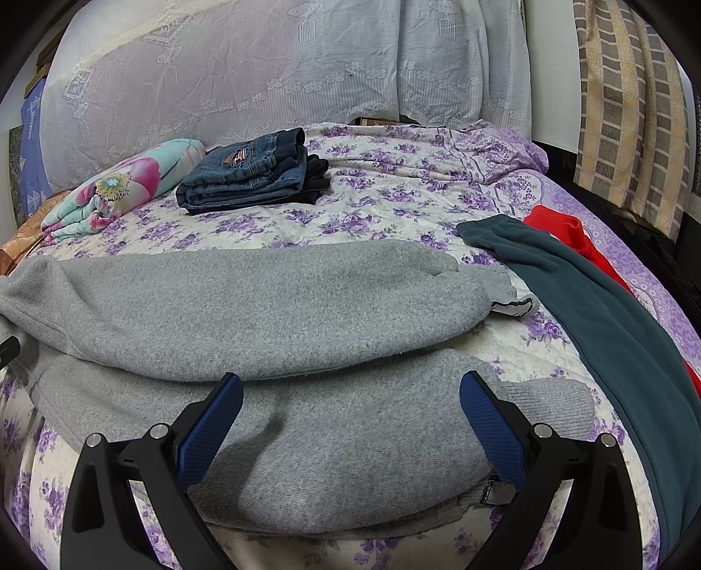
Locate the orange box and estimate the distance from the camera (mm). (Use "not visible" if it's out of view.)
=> not visible
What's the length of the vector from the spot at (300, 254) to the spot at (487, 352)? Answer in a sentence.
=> The direct distance between the spot at (300, 254) and the spot at (487, 352) works out to 164 millimeters.
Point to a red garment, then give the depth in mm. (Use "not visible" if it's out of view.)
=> (565, 228), 289 millimeters
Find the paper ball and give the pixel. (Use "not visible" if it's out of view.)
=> not visible
